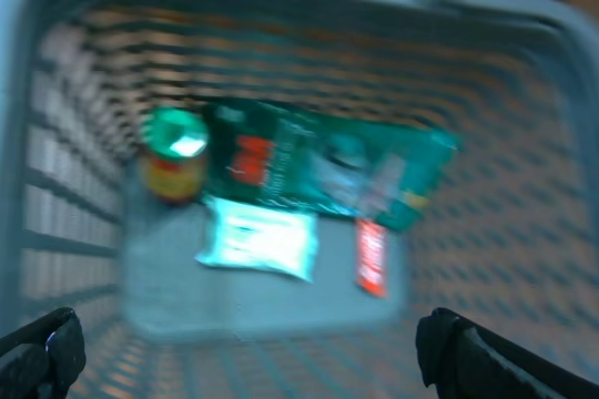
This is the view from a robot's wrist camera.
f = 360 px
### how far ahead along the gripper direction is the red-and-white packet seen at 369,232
Something like 0.326 m.

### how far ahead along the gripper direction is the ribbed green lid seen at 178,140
Something like 0.224 m.

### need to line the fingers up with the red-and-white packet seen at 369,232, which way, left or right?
Right, as far as I can tell.

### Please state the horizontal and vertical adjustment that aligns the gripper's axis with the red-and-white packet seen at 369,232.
Move the gripper 0.144 m right and 0.166 m down.

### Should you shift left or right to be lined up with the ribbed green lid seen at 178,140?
left

